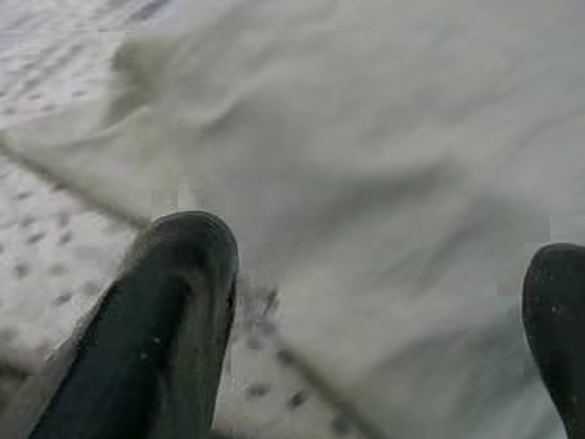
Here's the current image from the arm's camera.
**Question:** Could you check which is nearer to the camera, the surface at x=276, y=34 or the surface at x=49, y=130?
(A) the surface at x=276, y=34
(B) the surface at x=49, y=130
**Answer:** (A) the surface at x=276, y=34

**Question:** Give the depth of the surface at x=446, y=117 relative to the camera.
(A) 147 mm
(B) 251 mm
**Answer:** (B) 251 mm

**Question:** Need depth of the surface at x=471, y=291 from the camera.
(A) 229 mm
(B) 142 mm
(C) 369 mm
**Answer:** (A) 229 mm

**Question:** Tell me the distance from the camera to the surface at x=281, y=97.
(A) 159 mm
(B) 550 mm
(C) 295 mm
**Answer:** (C) 295 mm

**Question:** From this vantage point, how far off is the surface at x=75, y=100?
(A) 430 mm
(B) 279 mm
**Answer:** (A) 430 mm

**Question:** Tell me how far into the scene the surface at x=152, y=356 sits, measured from the camera.
(A) 137 mm
(B) 65 mm
**Answer:** (B) 65 mm

**Question:** If you stretched a string from the surface at x=75, y=100 straight to the surface at x=152, y=356, how long would it be?
(A) 394 mm
(B) 1155 mm
(C) 674 mm
**Answer:** (A) 394 mm

